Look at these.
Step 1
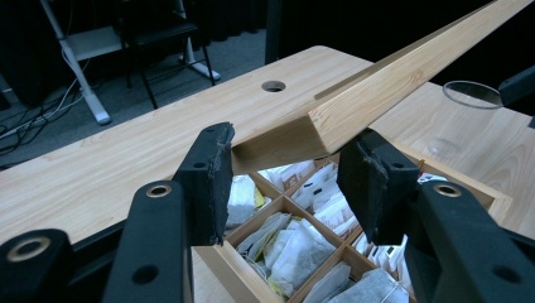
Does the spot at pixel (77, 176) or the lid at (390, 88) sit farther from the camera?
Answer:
spot at pixel (77, 176)
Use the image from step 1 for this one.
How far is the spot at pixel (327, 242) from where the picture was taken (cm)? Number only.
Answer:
22.3
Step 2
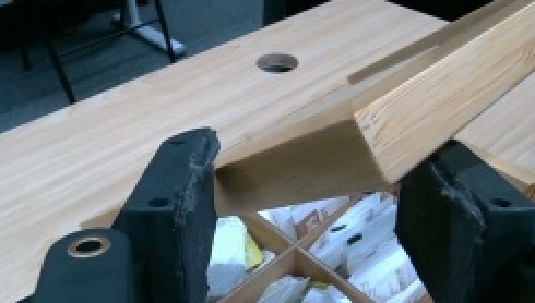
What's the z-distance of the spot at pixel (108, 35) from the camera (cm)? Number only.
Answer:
211.4
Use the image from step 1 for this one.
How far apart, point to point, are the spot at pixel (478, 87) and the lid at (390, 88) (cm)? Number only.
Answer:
35.9
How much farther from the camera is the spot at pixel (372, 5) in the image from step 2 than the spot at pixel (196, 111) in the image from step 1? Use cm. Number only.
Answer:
21.8
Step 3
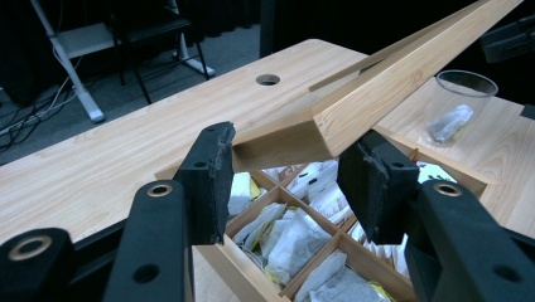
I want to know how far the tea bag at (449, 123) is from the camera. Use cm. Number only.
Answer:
37.3
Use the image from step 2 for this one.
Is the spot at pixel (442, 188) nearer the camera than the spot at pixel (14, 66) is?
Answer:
Yep.
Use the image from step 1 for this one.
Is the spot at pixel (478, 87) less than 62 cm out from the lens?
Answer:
Yep.
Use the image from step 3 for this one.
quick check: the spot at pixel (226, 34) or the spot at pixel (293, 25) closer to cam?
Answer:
spot at pixel (293, 25)
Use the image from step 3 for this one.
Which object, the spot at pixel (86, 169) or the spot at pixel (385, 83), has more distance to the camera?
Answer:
spot at pixel (86, 169)
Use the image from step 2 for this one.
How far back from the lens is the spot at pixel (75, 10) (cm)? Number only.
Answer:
224.1
